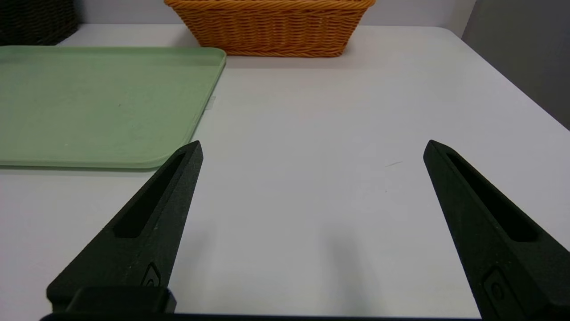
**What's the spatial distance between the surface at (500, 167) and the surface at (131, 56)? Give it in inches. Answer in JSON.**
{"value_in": 19.7}

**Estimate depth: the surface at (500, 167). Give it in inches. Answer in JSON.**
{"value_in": 10.4}

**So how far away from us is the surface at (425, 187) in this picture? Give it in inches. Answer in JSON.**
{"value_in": 9.7}

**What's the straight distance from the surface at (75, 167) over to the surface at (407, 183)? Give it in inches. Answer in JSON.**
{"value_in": 11.8}

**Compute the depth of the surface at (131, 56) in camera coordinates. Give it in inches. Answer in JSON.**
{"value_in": 17.4}

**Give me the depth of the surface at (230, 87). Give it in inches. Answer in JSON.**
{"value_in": 14.8}

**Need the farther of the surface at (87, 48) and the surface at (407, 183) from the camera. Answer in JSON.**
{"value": "surface at (87, 48)"}

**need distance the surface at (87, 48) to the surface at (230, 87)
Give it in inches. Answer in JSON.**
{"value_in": 10.3}

